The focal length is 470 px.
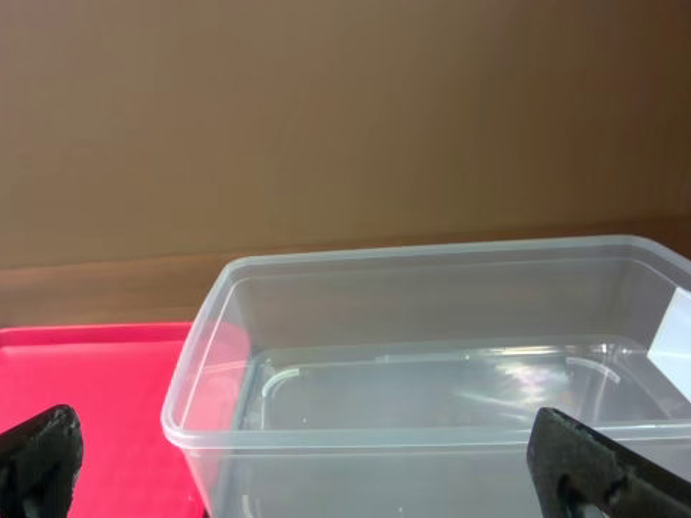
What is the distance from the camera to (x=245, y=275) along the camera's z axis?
0.34m

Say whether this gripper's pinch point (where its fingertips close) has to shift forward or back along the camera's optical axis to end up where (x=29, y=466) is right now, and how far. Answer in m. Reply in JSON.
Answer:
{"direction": "back", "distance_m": 0.022}

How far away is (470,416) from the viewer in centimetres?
33.3

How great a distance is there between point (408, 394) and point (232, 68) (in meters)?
0.40

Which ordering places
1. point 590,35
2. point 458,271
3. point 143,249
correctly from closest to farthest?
point 458,271 < point 590,35 < point 143,249

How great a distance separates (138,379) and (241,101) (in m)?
0.33

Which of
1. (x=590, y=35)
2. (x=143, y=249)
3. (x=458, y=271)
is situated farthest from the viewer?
(x=143, y=249)

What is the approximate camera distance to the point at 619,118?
574 millimetres

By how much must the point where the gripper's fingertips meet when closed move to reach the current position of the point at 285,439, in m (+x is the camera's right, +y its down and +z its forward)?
(-0.017, 0.043, 0.104)

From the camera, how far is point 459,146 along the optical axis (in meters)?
0.58

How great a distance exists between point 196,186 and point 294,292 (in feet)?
0.95

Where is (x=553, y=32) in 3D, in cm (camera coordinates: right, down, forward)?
(22.6, -24.8, 52.8)

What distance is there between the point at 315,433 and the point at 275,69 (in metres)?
0.44

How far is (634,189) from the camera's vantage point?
614mm

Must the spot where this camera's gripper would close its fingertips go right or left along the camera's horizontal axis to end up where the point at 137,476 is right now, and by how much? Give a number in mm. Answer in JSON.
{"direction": "left", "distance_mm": 130}

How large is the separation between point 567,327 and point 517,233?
260 mm

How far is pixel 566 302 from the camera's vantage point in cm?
36.6

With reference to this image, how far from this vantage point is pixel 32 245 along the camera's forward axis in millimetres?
600

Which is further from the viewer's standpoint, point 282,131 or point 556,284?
point 282,131

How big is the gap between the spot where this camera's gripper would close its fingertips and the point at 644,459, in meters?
0.06

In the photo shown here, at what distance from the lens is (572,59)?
0.54 meters

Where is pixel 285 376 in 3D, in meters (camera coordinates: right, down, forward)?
(-0.049, 0.096, 0.379)

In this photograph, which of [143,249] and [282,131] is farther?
[143,249]

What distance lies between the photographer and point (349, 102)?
546 mm

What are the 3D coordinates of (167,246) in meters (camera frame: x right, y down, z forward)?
(-0.241, -0.017, 0.613)

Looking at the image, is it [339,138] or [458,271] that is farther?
[339,138]

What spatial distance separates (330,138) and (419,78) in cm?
12.2
